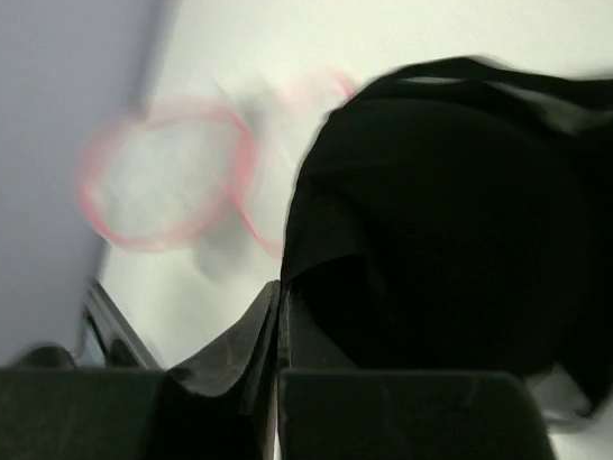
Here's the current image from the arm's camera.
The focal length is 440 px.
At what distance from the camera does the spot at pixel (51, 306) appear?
782 mm
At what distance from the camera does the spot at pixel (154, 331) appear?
573 mm
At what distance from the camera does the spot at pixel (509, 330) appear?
171 mm
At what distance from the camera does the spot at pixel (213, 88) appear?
548 mm
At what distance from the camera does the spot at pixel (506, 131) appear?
185 mm
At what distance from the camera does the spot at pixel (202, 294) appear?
492 mm
